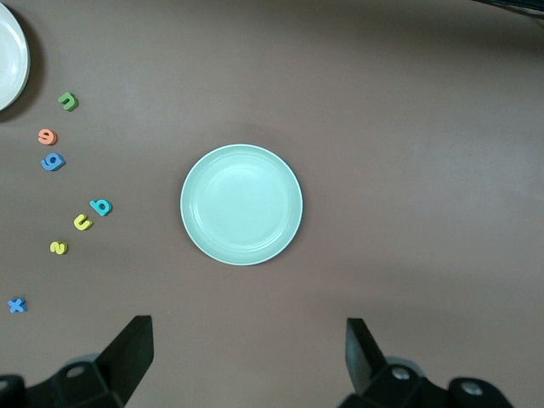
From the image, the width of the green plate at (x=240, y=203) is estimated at 8 inches.
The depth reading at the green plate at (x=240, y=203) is 22 inches.
